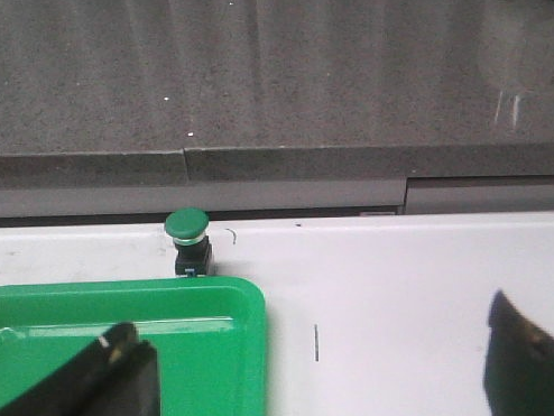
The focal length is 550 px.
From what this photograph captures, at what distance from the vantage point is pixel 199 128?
580mm

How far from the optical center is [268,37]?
2.533ft

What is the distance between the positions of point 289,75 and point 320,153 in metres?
0.17

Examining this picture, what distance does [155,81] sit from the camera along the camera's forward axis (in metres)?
0.67

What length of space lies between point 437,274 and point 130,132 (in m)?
0.34

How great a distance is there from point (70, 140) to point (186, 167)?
121 millimetres

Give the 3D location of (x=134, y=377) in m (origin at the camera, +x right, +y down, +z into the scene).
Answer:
(-0.027, 0.032, 0.105)

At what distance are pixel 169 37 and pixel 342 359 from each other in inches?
20.87

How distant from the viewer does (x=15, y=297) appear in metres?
0.49

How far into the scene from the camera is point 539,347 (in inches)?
3.65

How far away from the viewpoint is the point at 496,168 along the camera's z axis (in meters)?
0.55

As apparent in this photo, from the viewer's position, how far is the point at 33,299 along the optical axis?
1.611 feet

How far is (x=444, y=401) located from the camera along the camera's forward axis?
419 mm

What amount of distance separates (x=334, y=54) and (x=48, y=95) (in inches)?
13.77

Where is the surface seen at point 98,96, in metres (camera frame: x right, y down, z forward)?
(-0.204, -0.127, 0.646)

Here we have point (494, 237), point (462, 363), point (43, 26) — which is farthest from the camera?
point (43, 26)

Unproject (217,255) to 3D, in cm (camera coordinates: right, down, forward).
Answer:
(-6.1, 4.8, 56.3)

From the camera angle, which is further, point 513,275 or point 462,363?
point 513,275

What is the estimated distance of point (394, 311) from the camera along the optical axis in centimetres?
49.2

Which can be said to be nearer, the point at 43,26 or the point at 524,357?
the point at 524,357

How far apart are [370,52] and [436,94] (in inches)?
5.53

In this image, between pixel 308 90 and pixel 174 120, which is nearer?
pixel 174 120

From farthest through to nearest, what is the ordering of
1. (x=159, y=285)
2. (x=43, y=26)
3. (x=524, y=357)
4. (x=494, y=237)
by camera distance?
(x=43, y=26), (x=494, y=237), (x=159, y=285), (x=524, y=357)
